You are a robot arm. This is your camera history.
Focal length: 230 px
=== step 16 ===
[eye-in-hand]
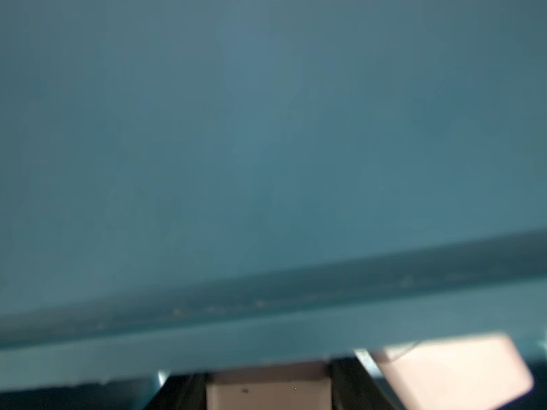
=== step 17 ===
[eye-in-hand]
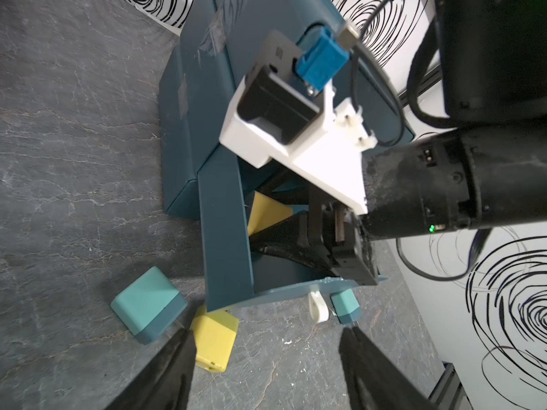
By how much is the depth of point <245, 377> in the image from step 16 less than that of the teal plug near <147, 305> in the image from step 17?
11.4 centimetres
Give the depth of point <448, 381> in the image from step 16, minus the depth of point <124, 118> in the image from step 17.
-20.3 centimetres
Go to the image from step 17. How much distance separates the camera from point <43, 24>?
approximately 26.1 centimetres
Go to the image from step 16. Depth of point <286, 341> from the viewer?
approximately 3.3 centimetres
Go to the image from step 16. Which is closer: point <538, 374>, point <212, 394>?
point <212, 394>
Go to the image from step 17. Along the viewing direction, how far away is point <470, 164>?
approximately 11.8 centimetres
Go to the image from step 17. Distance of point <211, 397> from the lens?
approximately 20.9 centimetres
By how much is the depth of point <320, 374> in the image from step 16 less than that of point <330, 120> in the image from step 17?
3.1 centimetres
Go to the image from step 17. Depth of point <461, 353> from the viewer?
approximately 62.4 centimetres
